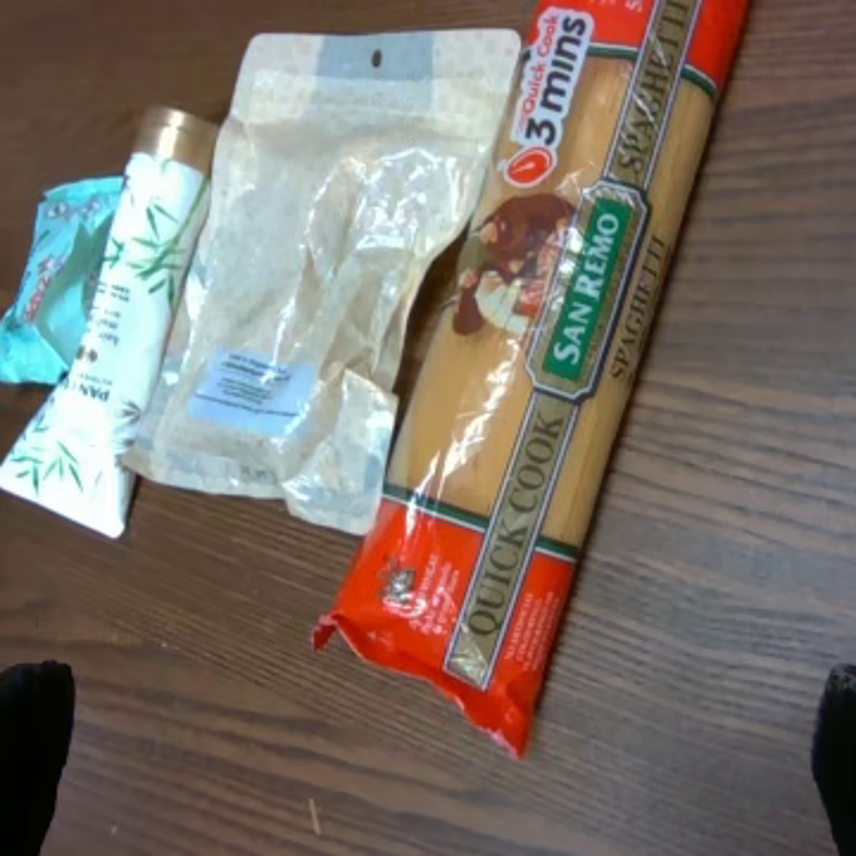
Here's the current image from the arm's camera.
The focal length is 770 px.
**In gripper-forward terms, how far away is the teal packet at (34, 341) from the tips, in inches?**
Approximately 12.3 inches.

**Which way should the end effector shift to line up with the teal packet at (34, 341), left or right?**
Left.

**Sideways distance, fingertips to the long packet at (457, 583), in inches?**
0.2 inches right.

**Going 2.3 inches along the direction the fingers point: short of the long packet at (457, 583) still?**
Yep.

